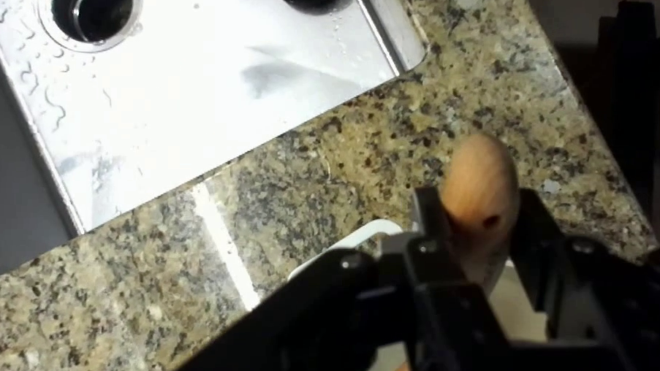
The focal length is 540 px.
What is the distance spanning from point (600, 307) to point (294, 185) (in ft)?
1.102

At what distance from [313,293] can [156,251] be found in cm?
34.5

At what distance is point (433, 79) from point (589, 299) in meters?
0.332

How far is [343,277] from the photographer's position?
0.392 ft

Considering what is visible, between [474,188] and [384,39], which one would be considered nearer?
[474,188]

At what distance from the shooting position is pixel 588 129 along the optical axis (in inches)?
15.83

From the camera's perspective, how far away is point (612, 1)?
1242 millimetres

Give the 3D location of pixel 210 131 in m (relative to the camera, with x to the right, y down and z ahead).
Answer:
(-0.129, -0.059, 0.600)

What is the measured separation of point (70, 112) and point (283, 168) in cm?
31.4

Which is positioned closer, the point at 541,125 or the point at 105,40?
the point at 541,125

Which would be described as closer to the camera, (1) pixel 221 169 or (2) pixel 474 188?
(2) pixel 474 188

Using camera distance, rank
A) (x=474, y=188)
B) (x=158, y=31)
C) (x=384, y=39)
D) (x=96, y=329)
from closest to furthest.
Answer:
(x=474, y=188)
(x=96, y=329)
(x=384, y=39)
(x=158, y=31)

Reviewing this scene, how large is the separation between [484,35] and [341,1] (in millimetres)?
222

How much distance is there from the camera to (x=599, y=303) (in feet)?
0.325

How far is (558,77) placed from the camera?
1.332 feet

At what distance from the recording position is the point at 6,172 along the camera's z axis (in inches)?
21.46

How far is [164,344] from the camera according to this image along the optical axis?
1.404 ft

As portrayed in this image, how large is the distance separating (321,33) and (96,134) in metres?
0.268

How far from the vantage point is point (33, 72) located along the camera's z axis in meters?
0.615

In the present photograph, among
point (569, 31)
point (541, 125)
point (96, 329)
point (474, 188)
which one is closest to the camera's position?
point (474, 188)

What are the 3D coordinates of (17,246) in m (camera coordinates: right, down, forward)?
(-0.274, 0.054, 0.505)

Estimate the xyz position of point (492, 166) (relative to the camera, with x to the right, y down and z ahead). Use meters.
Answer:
(0.046, -0.005, 0.148)

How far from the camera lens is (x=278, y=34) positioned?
1.956ft
